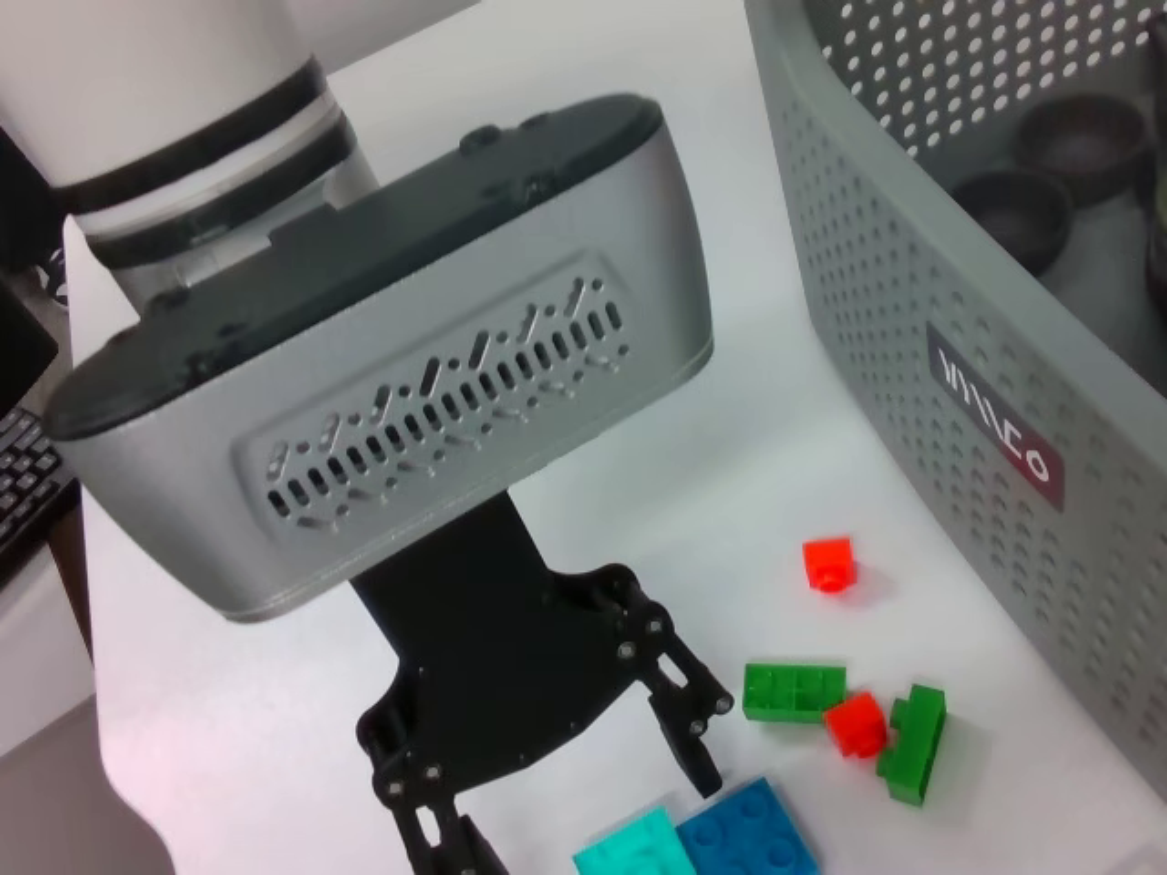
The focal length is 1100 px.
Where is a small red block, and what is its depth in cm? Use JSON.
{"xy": [857, 728], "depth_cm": 32.5}
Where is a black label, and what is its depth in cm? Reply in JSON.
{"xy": [1031, 454], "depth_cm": 26.1}
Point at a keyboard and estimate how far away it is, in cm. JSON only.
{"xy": [39, 487], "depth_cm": 78.2}
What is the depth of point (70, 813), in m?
0.644
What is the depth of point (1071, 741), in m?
0.320
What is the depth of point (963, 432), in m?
0.295
